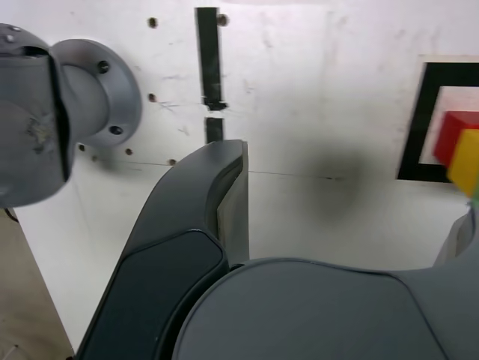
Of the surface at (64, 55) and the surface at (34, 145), the surface at (64, 55) is lower.
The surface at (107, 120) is 0.024 m above the table.
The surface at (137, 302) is 0.234 m above the table.
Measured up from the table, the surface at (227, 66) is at 0.000 m.
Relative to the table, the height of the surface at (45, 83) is 0.092 m.
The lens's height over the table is 0.273 m.
